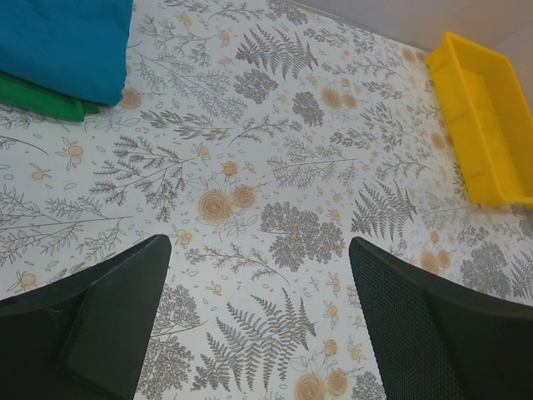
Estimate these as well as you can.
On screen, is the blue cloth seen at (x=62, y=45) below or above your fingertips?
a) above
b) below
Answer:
a)
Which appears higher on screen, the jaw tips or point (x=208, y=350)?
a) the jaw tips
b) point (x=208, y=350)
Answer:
a)
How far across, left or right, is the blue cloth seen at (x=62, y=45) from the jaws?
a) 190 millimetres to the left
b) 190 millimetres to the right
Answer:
a)
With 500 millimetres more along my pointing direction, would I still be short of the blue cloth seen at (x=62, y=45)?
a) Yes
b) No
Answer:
b)
